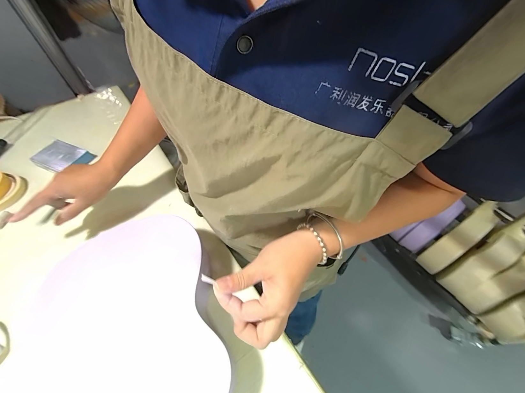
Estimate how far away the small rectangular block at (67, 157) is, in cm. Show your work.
Edge pixels: (30, 159), (96, 155)
Physical size ~ 14.5 cm
Size in pixels = sqrt((96 - 30)**2 + (159 - 155)**2) = 66 px
Focal length ~ 230 px
Distance = focal length * physical size / size in pixels = 230 * 14.5 / 66 = 50.5 cm
